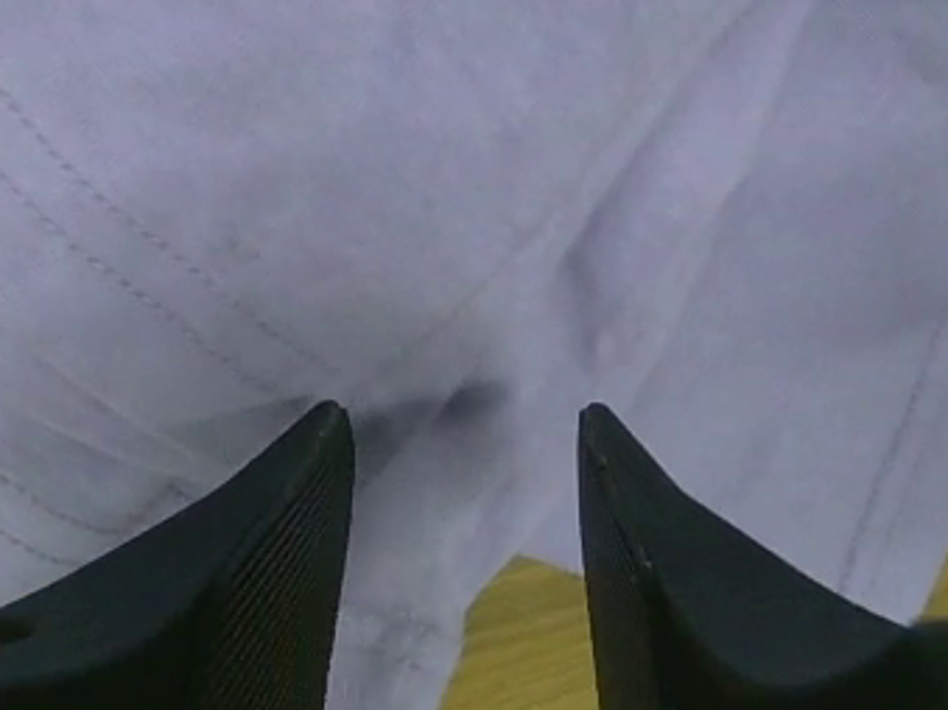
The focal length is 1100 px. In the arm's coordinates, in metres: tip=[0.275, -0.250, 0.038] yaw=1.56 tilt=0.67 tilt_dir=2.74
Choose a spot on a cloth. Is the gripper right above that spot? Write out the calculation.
Cloth: pixel (166, 29)
Spot straight below the gripper: (437, 399)
Offset right in the picture ≈ -0.035 m
Offset up in the picture ≈ 0.054 m
Picture right, in the arm's axes = (cos(yaw), sin(yaw)) = (cos(1.56), sin(1.56)) = (0.011, 1.000)
Picture up, in the arm's axes = (-sin(yaw), cos(yaw)) = (-1.000, 0.011)
Move = offset right · picture right + offset up · picture up = -0.035 · (0.011, 1.000) + 0.054 · (-1.000, 0.011) = (-0.054, -0.034) m
Goal = tip + move = (0.275, -0.250) + (-0.054, -0.034) = (0.221, -0.284) m
Length of the move = √((-0.054)² + (-0.034)²) = 0.064 m
Lined up (within 0.02 m)? 0.064 ≥ 0.02, so no
